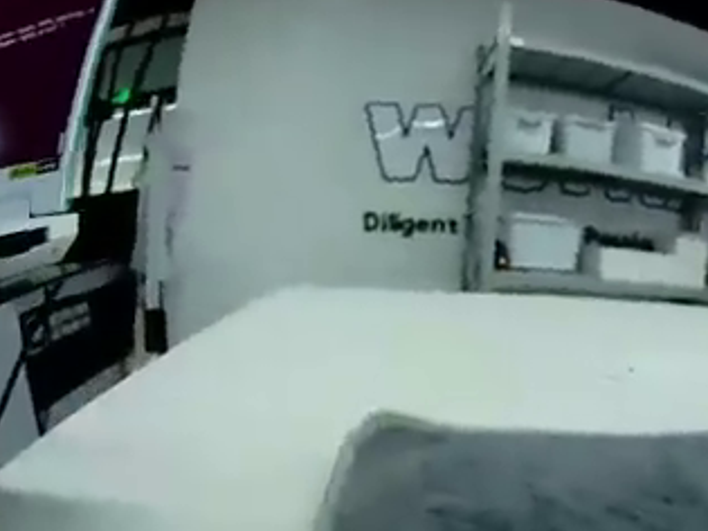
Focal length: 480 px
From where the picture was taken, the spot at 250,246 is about 8.7 feet away.
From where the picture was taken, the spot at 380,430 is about 0.8 feet away.
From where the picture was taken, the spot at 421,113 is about 8.6 feet away.
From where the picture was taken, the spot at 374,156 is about 8.7 feet away.
